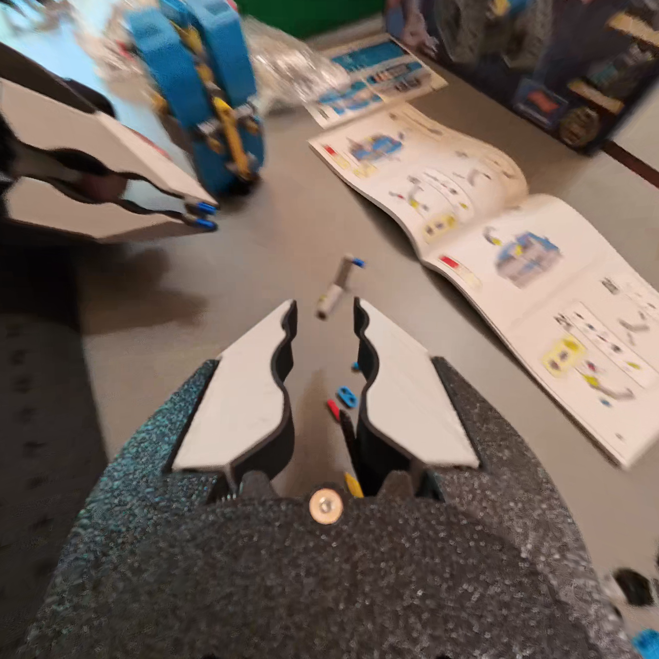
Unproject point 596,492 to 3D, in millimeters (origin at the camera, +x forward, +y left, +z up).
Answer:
(164, -159, -97)

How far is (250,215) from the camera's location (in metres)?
0.25

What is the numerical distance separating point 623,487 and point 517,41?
0.39m

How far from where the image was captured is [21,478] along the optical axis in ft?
0.51

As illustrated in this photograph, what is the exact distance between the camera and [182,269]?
0.23 meters

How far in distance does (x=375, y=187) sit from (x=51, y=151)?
8.52 inches

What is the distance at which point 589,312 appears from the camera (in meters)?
0.20

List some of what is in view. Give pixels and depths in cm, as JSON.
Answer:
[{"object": "pins", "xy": [205, 223], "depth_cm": 15.5}, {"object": "open instruction booklet", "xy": [499, 249], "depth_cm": 21.7}, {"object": "blue brick model", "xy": [199, 92], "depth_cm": 18.1}, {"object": "blue pin", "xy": [358, 263], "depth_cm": 20.4}]

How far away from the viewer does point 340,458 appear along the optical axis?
174mm

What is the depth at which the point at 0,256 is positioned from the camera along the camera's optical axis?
213 millimetres

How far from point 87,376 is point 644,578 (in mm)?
351

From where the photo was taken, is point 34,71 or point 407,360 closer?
point 407,360

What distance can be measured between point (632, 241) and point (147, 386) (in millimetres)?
404

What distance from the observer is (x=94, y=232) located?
15.4 centimetres

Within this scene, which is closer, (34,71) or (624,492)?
(34,71)

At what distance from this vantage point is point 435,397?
0.08 m

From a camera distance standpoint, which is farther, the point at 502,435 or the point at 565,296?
the point at 565,296

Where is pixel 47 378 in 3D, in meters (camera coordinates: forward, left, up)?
(0.178, 0.181, -0.031)
